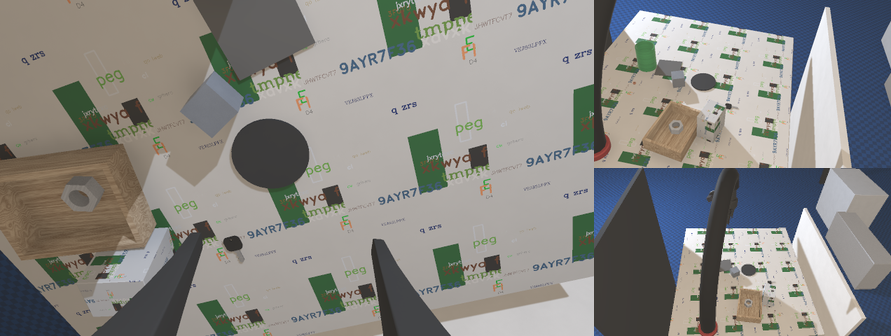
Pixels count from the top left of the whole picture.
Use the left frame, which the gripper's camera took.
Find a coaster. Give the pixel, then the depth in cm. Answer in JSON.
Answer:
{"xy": [270, 153], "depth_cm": 46.6}

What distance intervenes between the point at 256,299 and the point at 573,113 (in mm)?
475

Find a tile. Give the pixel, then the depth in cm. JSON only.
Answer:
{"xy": [256, 32], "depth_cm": 39.8}

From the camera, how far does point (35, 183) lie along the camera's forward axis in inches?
19.46

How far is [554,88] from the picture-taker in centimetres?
42.4

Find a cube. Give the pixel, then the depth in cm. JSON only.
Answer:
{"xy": [212, 105], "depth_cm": 39.6}

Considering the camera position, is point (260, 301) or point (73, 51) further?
point (260, 301)

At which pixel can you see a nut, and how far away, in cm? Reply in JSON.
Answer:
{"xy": [79, 199], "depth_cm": 49.4}

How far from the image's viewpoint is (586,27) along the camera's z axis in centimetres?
39.3

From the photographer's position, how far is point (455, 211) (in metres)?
0.509

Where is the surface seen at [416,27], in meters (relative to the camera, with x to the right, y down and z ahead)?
(0.119, -0.140, 0.396)

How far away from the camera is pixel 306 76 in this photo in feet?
1.387

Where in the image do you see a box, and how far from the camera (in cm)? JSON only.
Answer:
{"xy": [123, 273], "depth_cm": 46.0}

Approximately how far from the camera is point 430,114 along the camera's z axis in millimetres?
442

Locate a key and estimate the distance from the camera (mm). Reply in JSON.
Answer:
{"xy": [233, 245], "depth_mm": 540}

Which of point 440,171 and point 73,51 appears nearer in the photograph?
point 73,51

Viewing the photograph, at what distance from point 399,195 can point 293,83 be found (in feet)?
0.642

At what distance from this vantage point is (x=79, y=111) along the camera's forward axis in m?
0.447

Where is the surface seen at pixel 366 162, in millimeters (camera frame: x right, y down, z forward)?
(83, -6, 474)

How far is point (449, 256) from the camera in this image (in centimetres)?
54.7

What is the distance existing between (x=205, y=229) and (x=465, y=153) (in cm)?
34.0

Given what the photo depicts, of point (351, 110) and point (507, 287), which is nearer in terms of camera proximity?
point (351, 110)

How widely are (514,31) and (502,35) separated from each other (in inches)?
0.43
